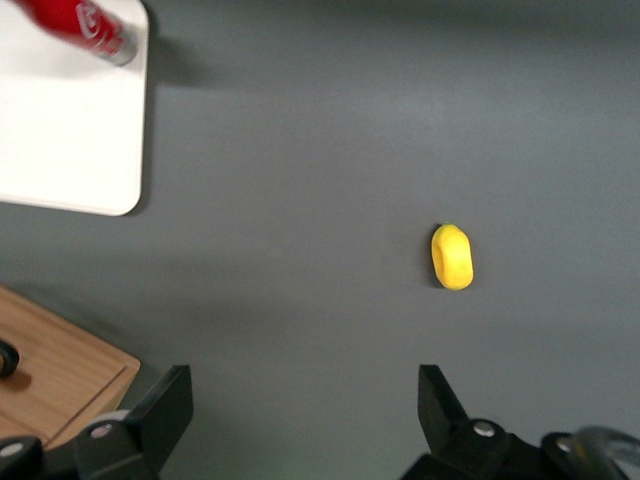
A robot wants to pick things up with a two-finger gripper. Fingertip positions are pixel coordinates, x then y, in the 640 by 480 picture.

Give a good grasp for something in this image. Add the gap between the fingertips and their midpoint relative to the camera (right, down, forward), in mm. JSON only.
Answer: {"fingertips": [[435, 286], [463, 224]], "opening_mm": 89, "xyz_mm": [163, 20, 503]}

